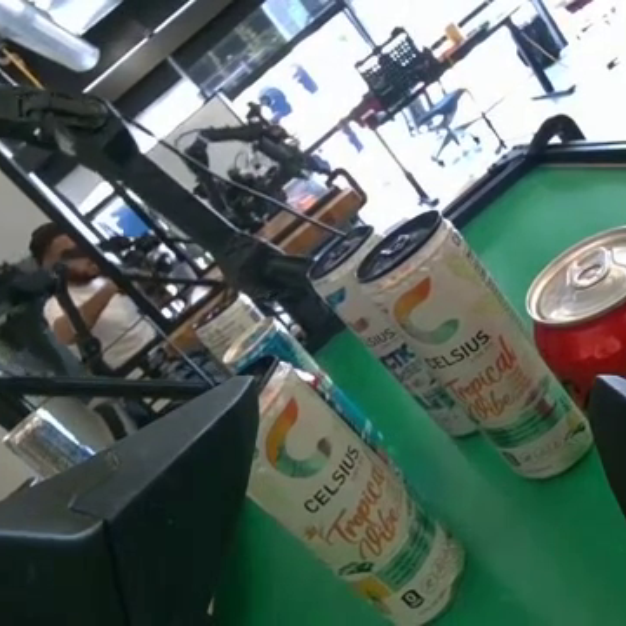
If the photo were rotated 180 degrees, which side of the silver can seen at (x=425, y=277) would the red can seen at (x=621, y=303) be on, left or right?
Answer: Left
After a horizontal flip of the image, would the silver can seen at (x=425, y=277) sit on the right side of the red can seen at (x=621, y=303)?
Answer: Yes
